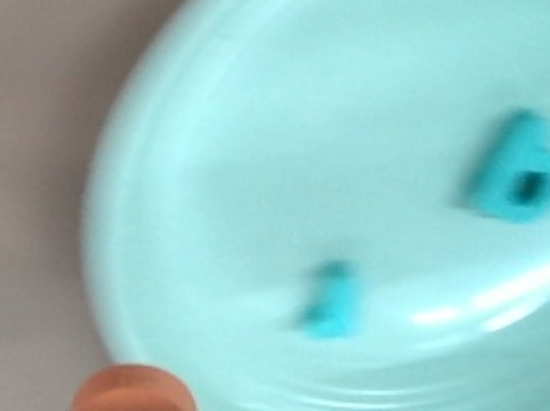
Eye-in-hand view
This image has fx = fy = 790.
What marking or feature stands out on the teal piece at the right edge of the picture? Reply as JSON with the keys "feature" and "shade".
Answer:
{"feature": "hole or spot", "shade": "dark"}
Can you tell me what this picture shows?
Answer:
A blurry close-up of a pale turquoise dish holding two small teal pieces, with a rounded orange-brown object at the bottom left corner.
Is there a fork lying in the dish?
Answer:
No, there isn't.
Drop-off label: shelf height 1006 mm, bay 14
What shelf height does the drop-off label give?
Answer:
1006 mm
Looking at this photo, is point x=404, y=310 farther from the camera than point x=47, y=84? Reply YES or NO.
Answer:
YES
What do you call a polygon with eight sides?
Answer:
An octagon
